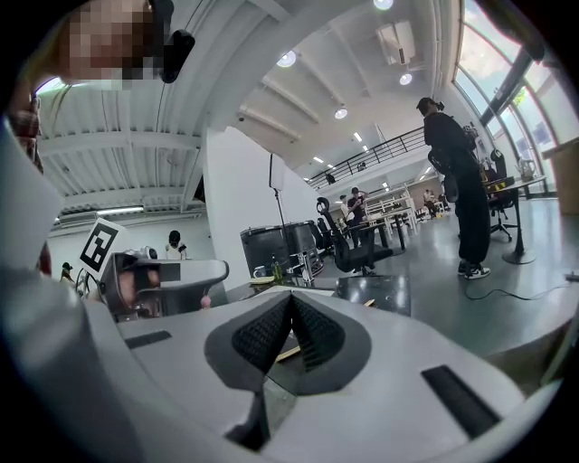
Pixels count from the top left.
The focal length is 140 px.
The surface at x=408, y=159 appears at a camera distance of 155 in.
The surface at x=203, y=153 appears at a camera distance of 56 in.
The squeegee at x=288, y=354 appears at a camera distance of 10 in.
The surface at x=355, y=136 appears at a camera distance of 236 in.
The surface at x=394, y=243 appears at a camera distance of 114 in.
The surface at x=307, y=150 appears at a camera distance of 268 in.
